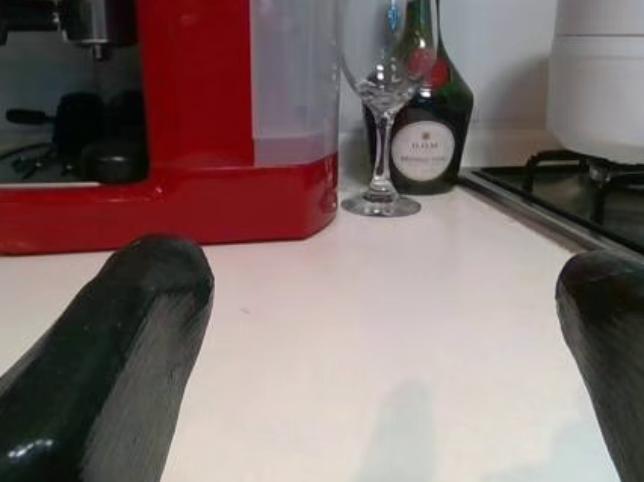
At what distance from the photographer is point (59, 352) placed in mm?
68

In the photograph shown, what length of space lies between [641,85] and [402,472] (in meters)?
0.368

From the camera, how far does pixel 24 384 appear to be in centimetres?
6.4

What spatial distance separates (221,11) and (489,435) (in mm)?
282

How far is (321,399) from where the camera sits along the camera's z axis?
232 mm

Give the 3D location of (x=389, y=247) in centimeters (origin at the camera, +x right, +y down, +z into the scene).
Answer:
(4.4, 0.4, 40.8)

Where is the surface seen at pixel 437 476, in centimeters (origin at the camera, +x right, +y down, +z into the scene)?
(3.5, 7.2, 19.2)

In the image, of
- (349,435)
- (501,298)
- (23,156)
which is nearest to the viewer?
(349,435)

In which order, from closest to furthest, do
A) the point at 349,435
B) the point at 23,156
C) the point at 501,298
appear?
the point at 349,435 → the point at 501,298 → the point at 23,156

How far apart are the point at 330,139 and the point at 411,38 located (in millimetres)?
135

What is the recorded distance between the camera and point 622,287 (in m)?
0.083

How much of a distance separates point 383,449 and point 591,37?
38.7 cm

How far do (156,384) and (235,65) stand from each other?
324 millimetres

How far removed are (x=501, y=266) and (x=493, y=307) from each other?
0.208 feet

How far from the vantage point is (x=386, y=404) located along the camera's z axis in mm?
230

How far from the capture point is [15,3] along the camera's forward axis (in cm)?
37.5

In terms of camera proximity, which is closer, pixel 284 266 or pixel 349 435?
pixel 349 435

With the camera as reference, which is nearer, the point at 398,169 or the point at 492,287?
the point at 492,287

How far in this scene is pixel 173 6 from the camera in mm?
360

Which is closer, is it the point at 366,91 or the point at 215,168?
the point at 215,168

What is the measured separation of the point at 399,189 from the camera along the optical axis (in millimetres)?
545

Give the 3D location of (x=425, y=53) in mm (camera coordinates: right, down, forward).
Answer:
(87, -157, 506)

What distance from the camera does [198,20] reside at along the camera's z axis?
36.4 cm
